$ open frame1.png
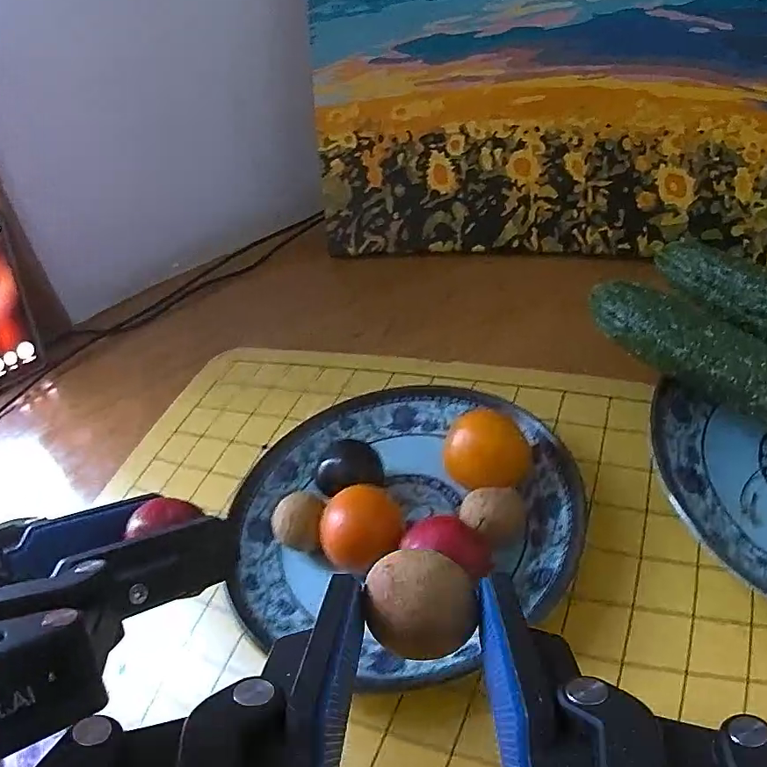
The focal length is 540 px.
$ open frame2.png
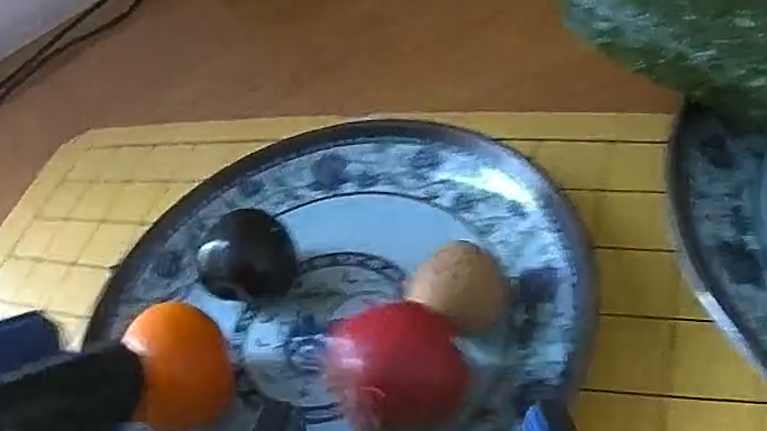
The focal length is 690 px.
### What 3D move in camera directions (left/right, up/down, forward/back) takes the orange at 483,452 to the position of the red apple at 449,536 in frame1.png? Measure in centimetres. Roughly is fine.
1 left; 3 down; 3 back

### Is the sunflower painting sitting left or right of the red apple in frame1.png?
right

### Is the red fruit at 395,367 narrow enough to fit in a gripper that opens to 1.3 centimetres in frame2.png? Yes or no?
no

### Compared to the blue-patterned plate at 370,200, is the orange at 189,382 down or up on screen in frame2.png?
down

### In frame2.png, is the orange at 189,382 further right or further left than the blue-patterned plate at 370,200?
left

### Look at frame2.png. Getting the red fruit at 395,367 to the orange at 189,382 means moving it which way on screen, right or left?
left

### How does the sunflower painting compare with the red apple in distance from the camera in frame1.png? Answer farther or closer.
farther

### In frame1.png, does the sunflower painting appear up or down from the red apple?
up

